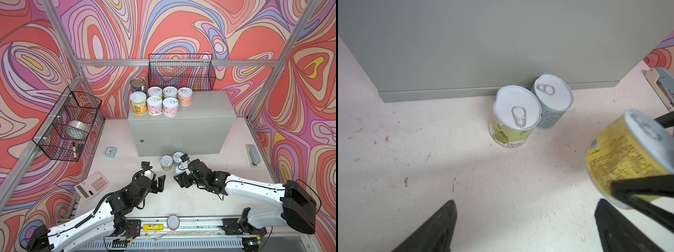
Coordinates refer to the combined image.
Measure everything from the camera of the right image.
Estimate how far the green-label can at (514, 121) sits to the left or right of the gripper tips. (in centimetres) 1.4 cm to the left, approximately.
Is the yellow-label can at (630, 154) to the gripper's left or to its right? Easy: right.
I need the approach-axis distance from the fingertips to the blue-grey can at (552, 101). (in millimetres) 180 mm along the approach axis.
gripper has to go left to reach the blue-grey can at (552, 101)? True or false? False
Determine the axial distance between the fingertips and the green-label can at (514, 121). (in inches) About 5.0 in, forward only.
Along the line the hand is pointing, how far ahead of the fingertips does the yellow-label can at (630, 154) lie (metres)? 0.042 m.
